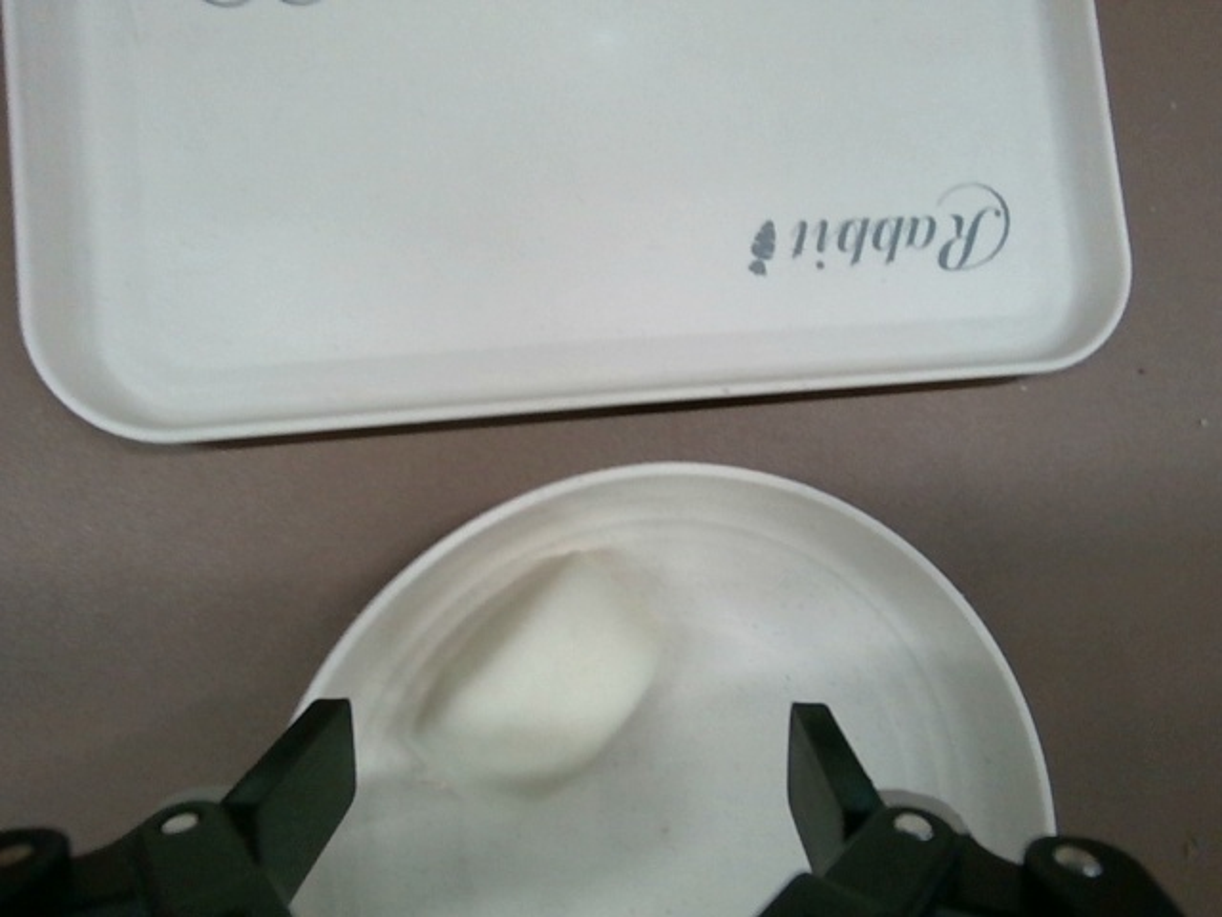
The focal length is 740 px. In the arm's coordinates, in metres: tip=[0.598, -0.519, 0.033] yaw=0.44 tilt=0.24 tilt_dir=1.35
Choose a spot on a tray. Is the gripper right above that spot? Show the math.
Tray: pixel (329, 214)
Where the gripper would land: (563, 725)
Error right in the picture: about -0.062 m
Error up in the picture: about 0.134 m
Picture right, in the arm's axes = (cos(yaw), sin(yaw)) = (cos(0.44), sin(0.44)) = (0.905, 0.426)
Picture up, in the arm's axes = (-sin(yaw), cos(yaw)) = (-0.426, 0.905)
Move = error right * picture right + error up * picture up = -0.062 * (0.905, 0.426) + 0.134 * (-0.426, 0.905) = (-0.113, 0.095) m
Goal = tip + move = (0.598, -0.519) + (-0.113, 0.095) = (0.485, -0.424) m
Distance to move = sqrt((-0.113)^2 + 0.095^2) = 0.148 m
Lined up (within 0.02 m)? 0.148 >= 0.02, so no
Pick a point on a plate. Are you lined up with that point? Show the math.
Plate: pixel (787, 600)
Where the gripper would land: (563, 725)
Error right in the picture: about 0.061 m
Error up in the picture: about 0.028 m
Picture right, in the arm's axes = (cos(yaw), sin(yaw)) = (cos(0.44), sin(0.44)) = (0.905, 0.426)
Picture up, in the arm's axes = (-sin(yaw), cos(yaw)) = (-0.426, 0.905)
Move = error right * picture right + error up * picture up = 0.061 * (0.905, 0.426) + 0.028 * (-0.426, 0.905) = (0.043, 0.051) m
Goal = tip + move = (0.598, -0.519) + (0.043, 0.051) = (0.641, -0.468) m
Distance to move = sqrt(0.043^2 + 0.051^2) = 0.067 m
Lined up (within 0.02 m)? 0.067 >= 0.02, so no
